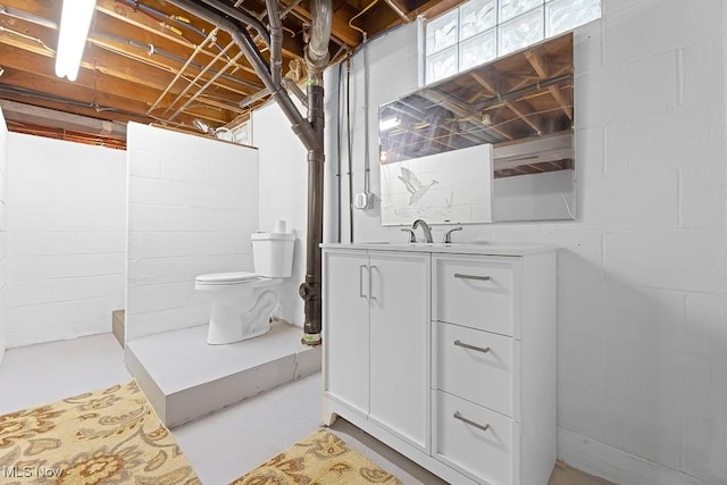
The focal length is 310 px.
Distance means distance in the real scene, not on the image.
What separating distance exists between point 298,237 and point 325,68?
141 centimetres

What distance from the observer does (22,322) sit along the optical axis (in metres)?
2.84

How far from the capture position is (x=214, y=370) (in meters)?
1.90

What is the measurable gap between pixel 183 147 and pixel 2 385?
6.87 ft

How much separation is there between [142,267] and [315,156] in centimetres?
171

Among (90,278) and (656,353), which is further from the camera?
(90,278)

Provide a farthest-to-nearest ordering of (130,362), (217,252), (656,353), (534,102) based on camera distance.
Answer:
1. (217,252)
2. (130,362)
3. (534,102)
4. (656,353)

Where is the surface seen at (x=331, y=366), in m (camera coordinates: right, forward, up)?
(-0.17, 1.64, -0.66)

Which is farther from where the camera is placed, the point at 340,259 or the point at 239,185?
the point at 239,185

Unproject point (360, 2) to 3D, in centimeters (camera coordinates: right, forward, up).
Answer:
(-2, 212, 165)

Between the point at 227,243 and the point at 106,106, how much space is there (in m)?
2.08

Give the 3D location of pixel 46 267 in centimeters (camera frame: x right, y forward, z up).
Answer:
(-307, 299, -24)

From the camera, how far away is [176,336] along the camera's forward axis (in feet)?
8.39

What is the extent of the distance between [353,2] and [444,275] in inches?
79.7

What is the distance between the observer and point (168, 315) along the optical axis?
8.80ft

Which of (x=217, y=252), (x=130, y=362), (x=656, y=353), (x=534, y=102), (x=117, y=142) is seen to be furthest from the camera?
(x=117, y=142)

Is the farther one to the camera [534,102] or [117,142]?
[117,142]

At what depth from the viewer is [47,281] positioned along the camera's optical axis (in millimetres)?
2992

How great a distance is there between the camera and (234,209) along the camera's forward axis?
3.12 m

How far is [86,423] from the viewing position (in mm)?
1648

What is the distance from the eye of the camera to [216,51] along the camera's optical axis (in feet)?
8.34

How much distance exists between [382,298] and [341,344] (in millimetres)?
382

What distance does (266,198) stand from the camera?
3.18 metres
